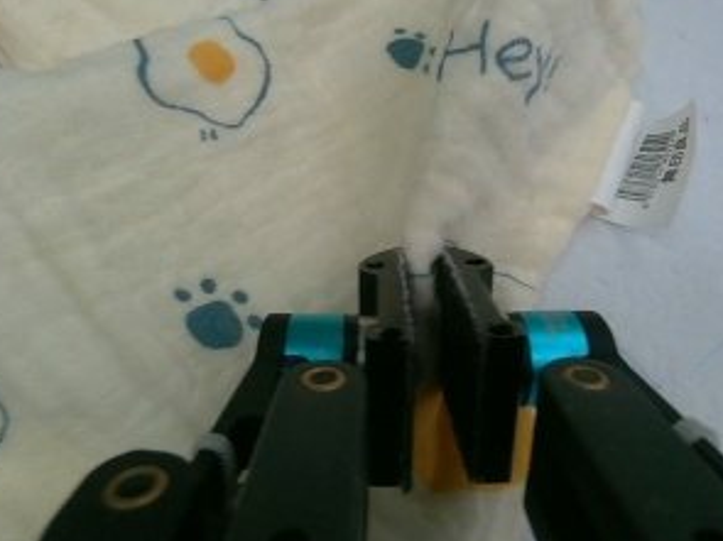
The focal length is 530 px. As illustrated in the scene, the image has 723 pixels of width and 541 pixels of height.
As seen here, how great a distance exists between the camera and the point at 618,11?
12.3 cm

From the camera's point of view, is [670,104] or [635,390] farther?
[670,104]

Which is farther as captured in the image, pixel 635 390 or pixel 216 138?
pixel 216 138

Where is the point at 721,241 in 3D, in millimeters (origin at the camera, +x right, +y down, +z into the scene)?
(78, -6, 115)

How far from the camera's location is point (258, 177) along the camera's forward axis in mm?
124

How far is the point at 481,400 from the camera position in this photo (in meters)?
0.075

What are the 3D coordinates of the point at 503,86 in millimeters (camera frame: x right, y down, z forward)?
(28, -36, 105)

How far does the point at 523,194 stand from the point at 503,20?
0.035m

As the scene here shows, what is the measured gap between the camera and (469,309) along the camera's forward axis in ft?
0.261

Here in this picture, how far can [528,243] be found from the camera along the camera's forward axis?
0.341 feet

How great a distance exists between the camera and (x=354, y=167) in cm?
12.4

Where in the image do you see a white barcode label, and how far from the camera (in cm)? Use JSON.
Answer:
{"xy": [650, 165], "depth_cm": 11.2}

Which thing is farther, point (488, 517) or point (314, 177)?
point (314, 177)

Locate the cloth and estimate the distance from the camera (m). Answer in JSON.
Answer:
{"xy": [91, 165], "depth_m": 0.125}

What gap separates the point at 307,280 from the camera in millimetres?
113

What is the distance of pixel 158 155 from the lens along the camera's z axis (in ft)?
0.412

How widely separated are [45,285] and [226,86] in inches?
2.44

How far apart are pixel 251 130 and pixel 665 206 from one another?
9.7 cm

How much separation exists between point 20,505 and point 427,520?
0.071 metres
